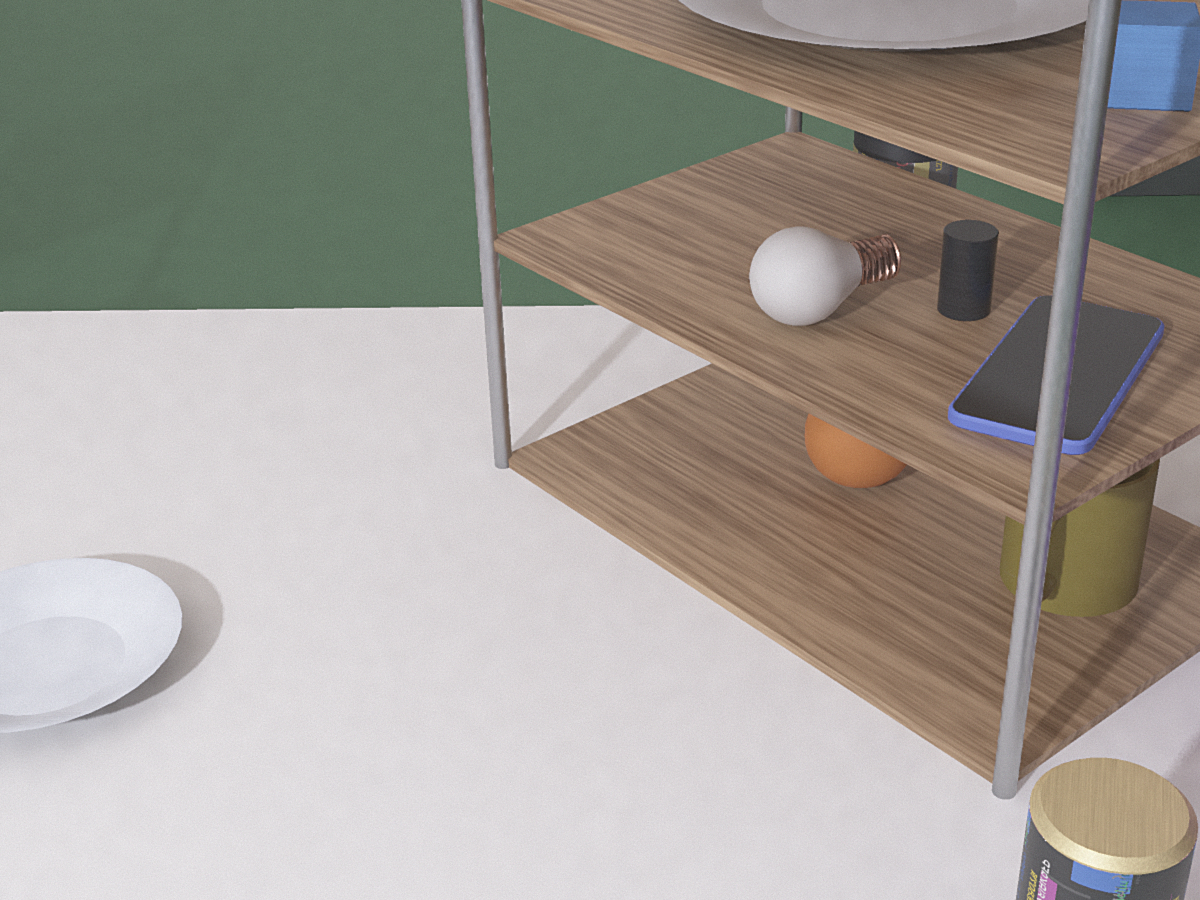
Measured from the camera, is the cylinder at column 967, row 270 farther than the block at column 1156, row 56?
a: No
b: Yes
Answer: b
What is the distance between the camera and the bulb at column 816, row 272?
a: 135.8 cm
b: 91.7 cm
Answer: b
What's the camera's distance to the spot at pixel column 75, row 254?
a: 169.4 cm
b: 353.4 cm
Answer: b
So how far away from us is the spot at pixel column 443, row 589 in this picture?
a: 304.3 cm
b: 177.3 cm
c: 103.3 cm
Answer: c
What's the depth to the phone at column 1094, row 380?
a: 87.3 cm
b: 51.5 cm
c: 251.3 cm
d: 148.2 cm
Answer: a
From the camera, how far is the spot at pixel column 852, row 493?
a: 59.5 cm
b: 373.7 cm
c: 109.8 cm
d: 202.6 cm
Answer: c
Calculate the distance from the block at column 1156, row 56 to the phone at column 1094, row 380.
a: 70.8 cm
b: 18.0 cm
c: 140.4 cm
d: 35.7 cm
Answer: b
